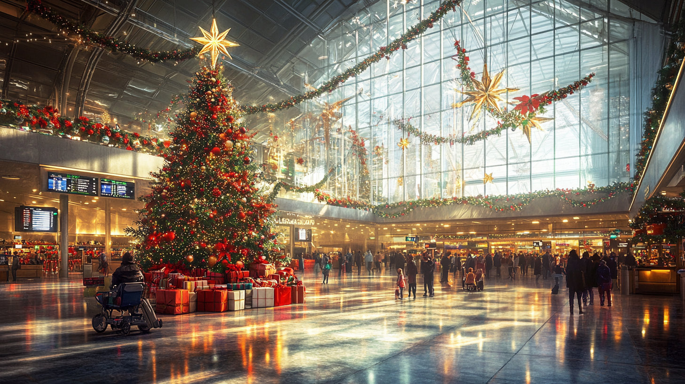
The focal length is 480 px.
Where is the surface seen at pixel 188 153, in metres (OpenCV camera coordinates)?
(-4.15, -1.03, 12.83)

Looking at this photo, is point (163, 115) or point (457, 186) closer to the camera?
point (163, 115)

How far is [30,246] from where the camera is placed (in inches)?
994

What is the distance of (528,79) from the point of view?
29.3m

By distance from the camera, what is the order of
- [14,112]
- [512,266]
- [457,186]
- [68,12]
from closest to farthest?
[14,112]
[68,12]
[512,266]
[457,186]

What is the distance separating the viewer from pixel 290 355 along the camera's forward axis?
621 centimetres

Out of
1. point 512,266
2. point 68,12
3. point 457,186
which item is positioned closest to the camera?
point 68,12

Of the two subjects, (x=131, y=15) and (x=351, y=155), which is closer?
(x=131, y=15)

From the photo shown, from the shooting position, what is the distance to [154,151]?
739 inches

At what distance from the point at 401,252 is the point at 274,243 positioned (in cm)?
2319

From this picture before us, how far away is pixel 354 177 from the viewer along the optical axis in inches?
1339

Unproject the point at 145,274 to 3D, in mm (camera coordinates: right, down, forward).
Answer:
(-5120, 2147, 12359)

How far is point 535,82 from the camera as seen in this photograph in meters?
29.0

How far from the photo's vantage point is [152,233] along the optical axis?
493 inches

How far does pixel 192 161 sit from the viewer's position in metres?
12.7

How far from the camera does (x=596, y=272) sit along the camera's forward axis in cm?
1259

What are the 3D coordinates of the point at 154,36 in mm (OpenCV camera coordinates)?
(-9651, -7940, 24344)

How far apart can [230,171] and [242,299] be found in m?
3.59

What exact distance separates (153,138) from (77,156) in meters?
3.30

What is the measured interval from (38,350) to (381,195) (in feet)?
94.5

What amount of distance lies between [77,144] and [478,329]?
14.6m

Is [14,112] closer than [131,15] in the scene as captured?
Yes

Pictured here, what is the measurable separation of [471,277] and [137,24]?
59.9 ft
